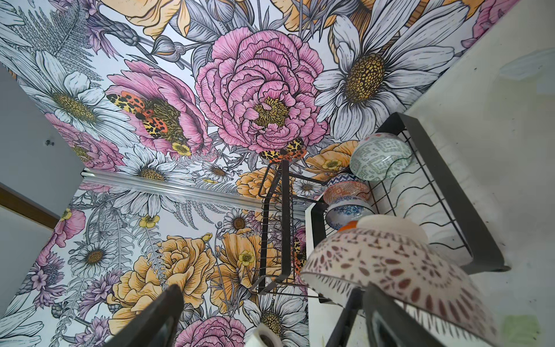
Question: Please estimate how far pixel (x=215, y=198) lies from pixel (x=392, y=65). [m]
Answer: 0.751 metres

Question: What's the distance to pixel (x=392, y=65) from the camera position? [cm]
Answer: 39.7 centimetres

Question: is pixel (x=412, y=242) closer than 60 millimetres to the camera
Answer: No

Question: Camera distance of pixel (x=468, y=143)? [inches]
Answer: 12.6 inches

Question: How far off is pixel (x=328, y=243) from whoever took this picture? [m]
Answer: 0.124 metres

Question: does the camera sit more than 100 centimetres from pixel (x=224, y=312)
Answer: No

